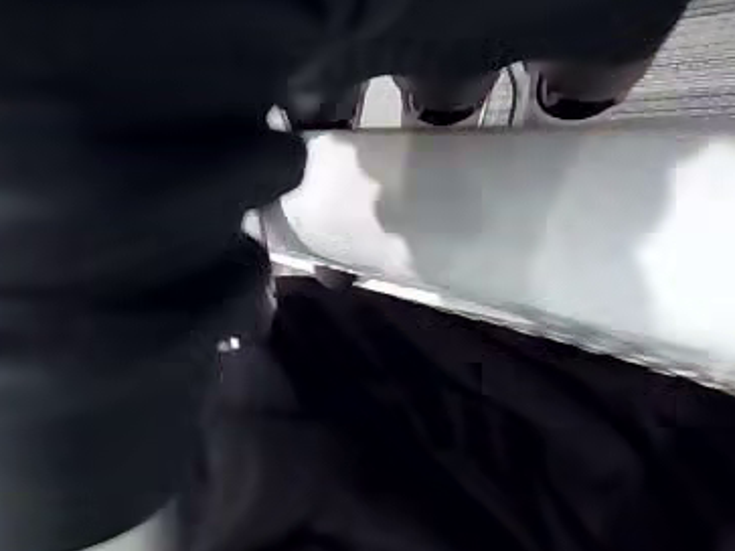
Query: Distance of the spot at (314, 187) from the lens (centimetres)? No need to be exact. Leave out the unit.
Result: 13
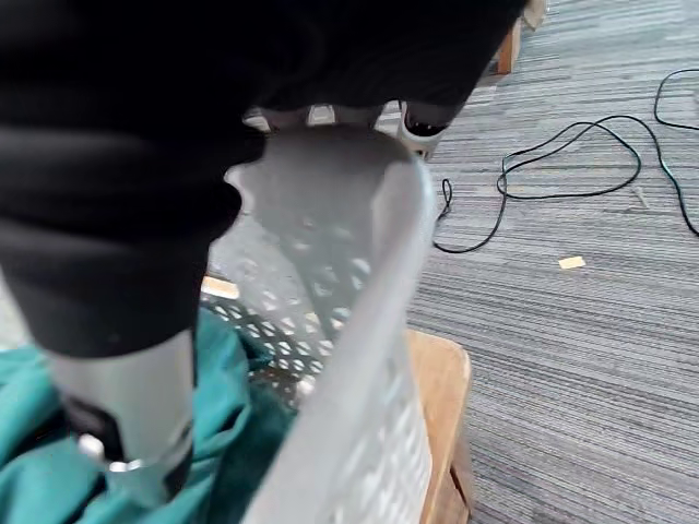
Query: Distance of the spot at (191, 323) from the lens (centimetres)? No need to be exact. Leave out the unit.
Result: 7
